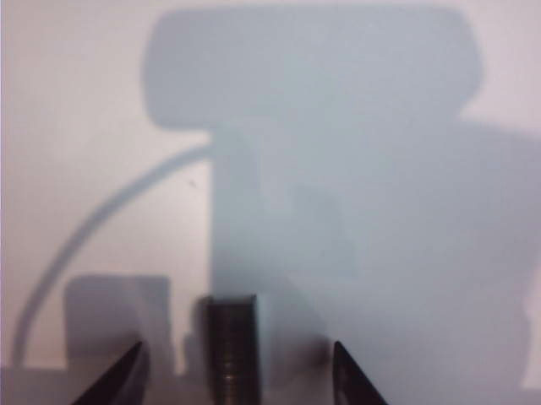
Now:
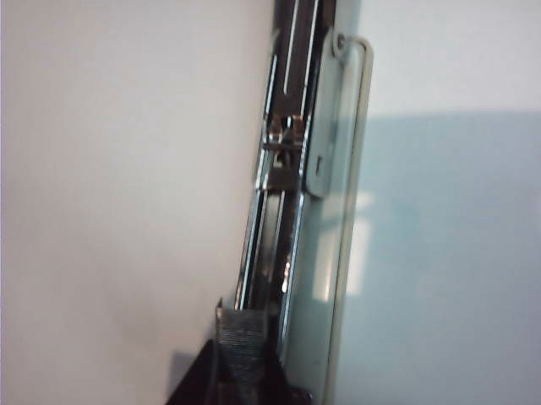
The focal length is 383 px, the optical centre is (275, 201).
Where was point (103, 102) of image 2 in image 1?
out of view
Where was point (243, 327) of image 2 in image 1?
moved
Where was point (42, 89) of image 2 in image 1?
out of view
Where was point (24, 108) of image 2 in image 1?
out of view
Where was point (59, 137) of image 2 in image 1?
out of view
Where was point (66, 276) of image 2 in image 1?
out of view
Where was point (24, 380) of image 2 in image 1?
out of view
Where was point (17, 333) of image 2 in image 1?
out of view
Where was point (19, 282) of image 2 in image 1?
out of view
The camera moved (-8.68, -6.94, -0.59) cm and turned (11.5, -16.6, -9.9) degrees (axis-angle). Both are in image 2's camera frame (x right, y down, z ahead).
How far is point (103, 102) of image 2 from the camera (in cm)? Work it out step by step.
In image 1: out of view, so can't triangulate
Depth by eye: about 18.4 cm
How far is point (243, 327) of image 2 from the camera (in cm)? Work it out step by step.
In image 1: it moved, so can't triangulate
Depth by eye: about 9.6 cm
